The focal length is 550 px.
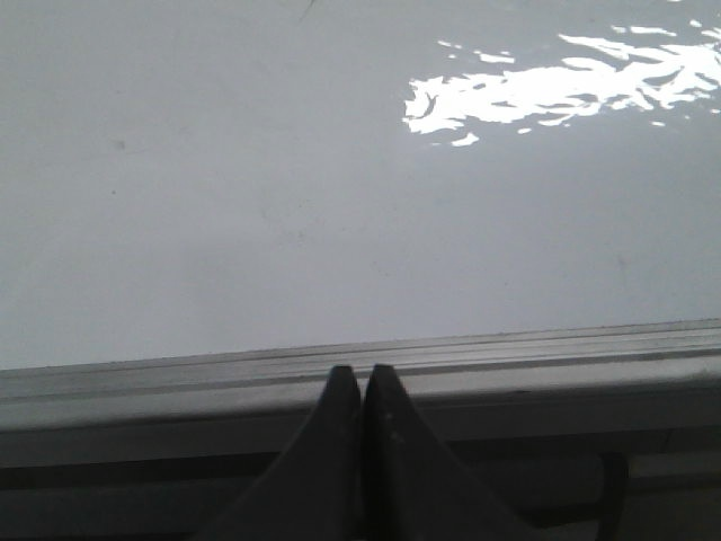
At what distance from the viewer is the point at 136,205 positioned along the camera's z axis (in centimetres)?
20.2

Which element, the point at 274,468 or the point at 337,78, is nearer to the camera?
the point at 274,468

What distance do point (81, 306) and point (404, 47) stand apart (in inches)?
5.81

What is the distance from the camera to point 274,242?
19.5 centimetres

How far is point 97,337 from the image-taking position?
187mm

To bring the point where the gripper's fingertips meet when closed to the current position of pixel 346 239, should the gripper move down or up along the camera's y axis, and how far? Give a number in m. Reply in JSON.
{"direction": "up", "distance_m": 0.036}

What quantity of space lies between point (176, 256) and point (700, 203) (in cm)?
17.9

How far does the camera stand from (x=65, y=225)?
0.653 feet

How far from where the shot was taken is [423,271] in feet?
0.619

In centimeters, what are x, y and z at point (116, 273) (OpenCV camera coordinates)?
(-8.5, 0.9, 19.4)

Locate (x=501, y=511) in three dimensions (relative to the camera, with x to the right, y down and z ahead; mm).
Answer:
(17, 32, 67)

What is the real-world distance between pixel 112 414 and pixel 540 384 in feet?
0.393

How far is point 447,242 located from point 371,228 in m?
0.027

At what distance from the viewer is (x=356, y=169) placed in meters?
0.199

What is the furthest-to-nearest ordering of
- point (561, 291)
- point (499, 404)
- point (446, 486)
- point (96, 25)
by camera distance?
point (96, 25) > point (561, 291) > point (499, 404) > point (446, 486)

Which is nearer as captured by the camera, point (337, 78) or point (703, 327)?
point (703, 327)

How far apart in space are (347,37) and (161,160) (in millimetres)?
83

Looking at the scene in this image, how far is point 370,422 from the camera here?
3.66 inches

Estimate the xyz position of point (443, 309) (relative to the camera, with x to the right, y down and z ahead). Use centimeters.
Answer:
(2.7, 2.1, 18.6)

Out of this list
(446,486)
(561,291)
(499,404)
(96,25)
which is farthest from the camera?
(96,25)

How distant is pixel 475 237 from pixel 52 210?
0.494 feet

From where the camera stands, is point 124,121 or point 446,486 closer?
point 446,486

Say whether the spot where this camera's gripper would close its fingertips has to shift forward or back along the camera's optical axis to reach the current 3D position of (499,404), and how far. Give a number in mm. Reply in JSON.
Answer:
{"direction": "forward", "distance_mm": 41}

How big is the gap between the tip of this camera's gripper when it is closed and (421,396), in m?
0.045

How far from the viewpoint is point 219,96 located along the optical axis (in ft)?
0.686

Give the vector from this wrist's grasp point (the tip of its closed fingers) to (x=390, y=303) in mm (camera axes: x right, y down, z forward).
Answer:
(10, -14, 71)

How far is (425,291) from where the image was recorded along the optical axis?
18.8cm
